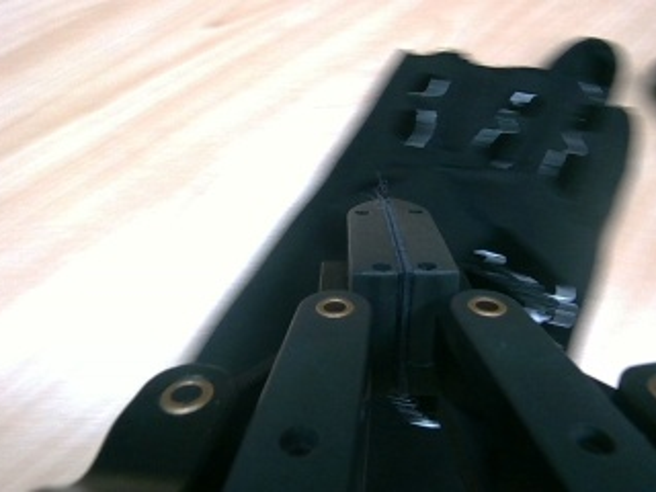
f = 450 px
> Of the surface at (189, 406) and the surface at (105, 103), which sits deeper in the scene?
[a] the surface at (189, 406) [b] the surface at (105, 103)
[b]
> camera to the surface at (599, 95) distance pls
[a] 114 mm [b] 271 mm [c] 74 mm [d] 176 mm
[d]
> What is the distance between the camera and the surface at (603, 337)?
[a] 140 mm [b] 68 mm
[a]
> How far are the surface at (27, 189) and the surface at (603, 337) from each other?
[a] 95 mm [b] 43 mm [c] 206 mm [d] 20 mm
[c]
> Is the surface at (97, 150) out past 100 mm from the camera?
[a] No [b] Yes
[b]
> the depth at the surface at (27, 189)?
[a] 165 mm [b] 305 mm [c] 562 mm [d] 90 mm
[a]
